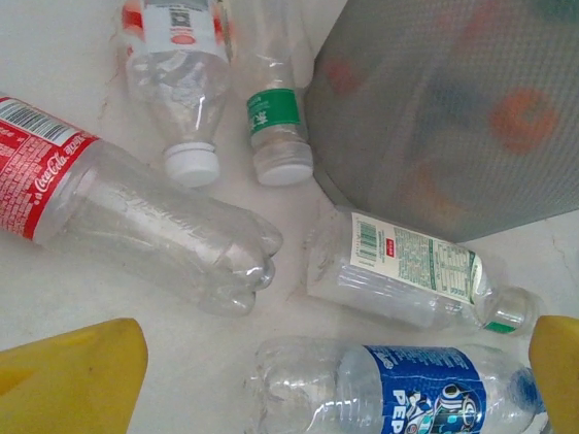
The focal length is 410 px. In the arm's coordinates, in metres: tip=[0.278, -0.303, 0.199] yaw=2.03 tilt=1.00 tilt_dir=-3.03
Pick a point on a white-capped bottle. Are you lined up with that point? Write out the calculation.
White-capped bottle: pixel (369, 265)
Where the gripper would land, going straight down: (197, 369)
Gap right in the image: about 0.083 m
Gap up in the image: about 0.057 m
Image right, in the arm's axes = (cos(yaw), sin(yaw)) = (cos(2.03), sin(2.03)) = (-0.443, 0.896)
Image up, in the arm's axes = (-sin(yaw), cos(yaw)) = (-0.896, -0.443)
Move = gap right * image right + gap up * image up = 0.083 * (-0.443, 0.896) + 0.057 * (-0.896, -0.443) = (-0.088, 0.049) m
Goal = tip + move = (0.278, -0.303) + (-0.088, 0.049) = (0.190, -0.254) m
Length of the move = sqrt((-0.088)^2 + 0.049^2) = 0.101 m
Lined up (within 0.02 m)? 0.101 >= 0.02, so no
